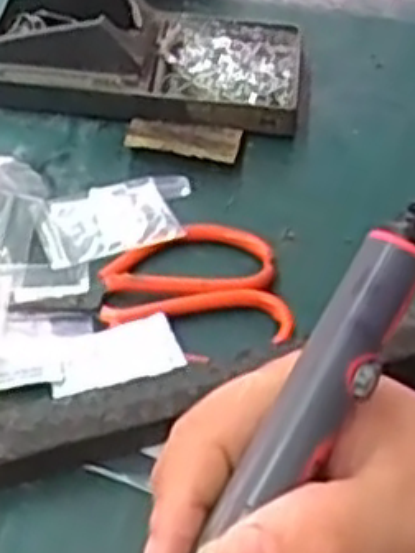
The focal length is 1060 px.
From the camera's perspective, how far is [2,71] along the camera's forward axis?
0.525 metres

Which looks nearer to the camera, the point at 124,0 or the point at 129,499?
the point at 129,499

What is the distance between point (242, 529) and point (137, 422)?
0.120 metres

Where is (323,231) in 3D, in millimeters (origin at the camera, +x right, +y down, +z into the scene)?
(52, -21, 486)

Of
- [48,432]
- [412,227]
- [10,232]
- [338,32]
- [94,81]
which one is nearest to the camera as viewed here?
[412,227]

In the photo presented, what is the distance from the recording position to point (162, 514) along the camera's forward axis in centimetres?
29.1

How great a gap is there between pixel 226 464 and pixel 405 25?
1.202 ft

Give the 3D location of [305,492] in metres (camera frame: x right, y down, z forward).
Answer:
(0.024, 0.054, 0.277)

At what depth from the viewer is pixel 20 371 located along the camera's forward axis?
0.413m

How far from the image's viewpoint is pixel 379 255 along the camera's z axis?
295mm

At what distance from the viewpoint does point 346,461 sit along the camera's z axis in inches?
11.72

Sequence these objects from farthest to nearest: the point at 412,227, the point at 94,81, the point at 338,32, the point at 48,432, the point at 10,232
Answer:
1. the point at 338,32
2. the point at 94,81
3. the point at 10,232
4. the point at 48,432
5. the point at 412,227

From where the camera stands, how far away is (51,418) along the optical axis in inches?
15.12

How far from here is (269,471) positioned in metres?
0.287

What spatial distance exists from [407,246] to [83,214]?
0.695 feet

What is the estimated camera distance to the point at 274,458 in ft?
0.943

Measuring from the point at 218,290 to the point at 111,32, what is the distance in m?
0.151

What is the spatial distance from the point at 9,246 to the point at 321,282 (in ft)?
0.459

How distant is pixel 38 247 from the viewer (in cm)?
46.3

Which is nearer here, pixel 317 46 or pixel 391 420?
pixel 391 420

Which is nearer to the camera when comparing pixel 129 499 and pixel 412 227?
pixel 412 227

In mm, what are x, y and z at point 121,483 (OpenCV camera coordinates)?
(-32, 75, 392)
